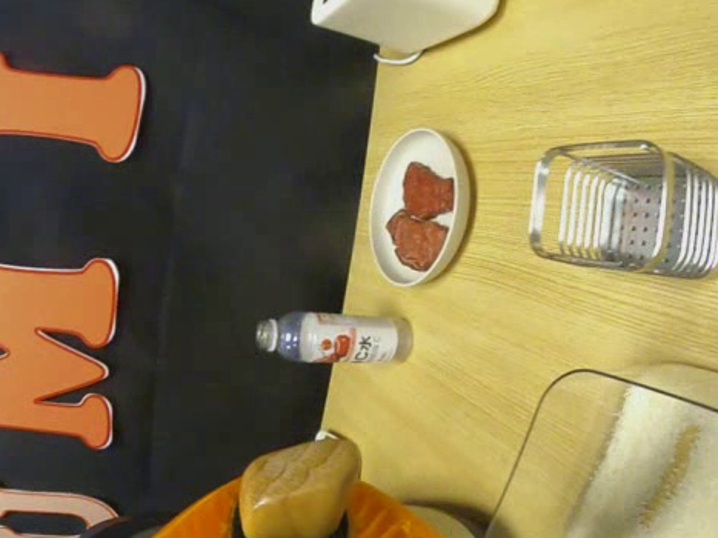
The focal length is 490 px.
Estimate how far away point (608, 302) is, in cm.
31.6
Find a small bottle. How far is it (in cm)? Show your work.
Location: (311, 337)
Opposite edges: (255, 337), (409, 337)
Size in pixels = 409 - 255 = 154 px
Actual size ≈ 18.7 cm
Distance = focal length * actual size / size in pixels = 490 * 18.7 / 154 = 59.5 cm
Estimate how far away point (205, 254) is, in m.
0.767
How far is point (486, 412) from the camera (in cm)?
44.2
